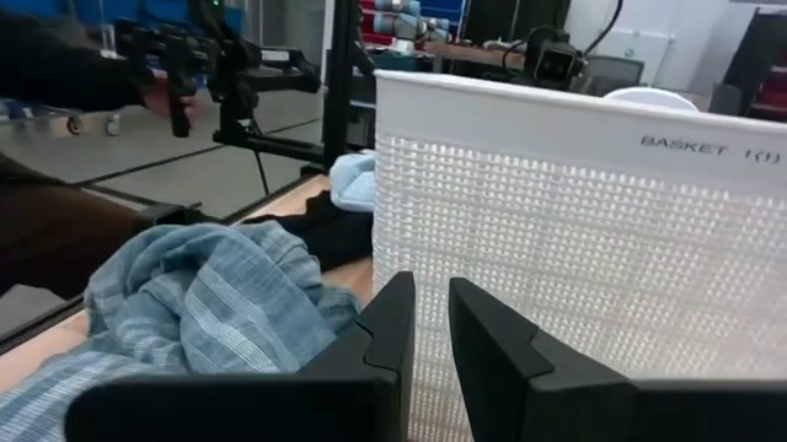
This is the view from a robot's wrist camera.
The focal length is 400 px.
L/R of the patterned garment at <212, 301> w.r.t. gripper: left
the fabric at <335, 228> left-right offset relative to the gripper: left by 83 mm
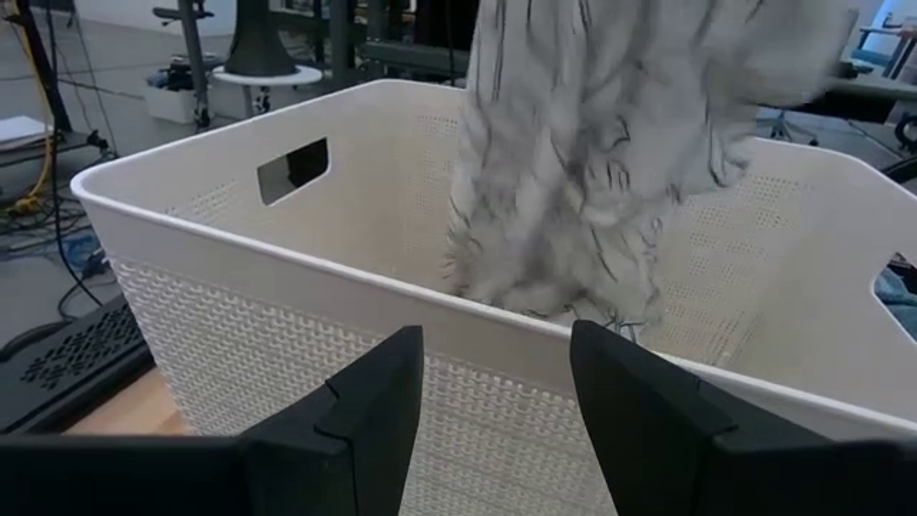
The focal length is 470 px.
L/R of the white bin at <268, 287> w.r.t. gripper: left
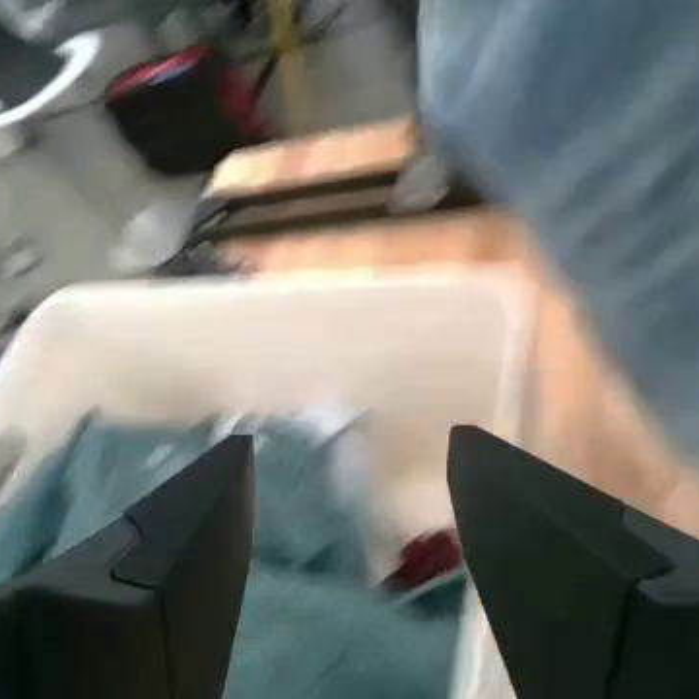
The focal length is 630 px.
L/R of the white bin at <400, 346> w.r.t. gripper: right
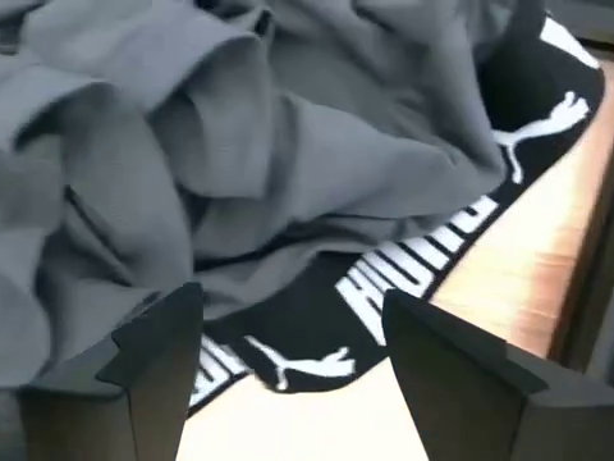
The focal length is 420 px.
L/R of the dark grey garment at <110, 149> w.r.t. gripper: left
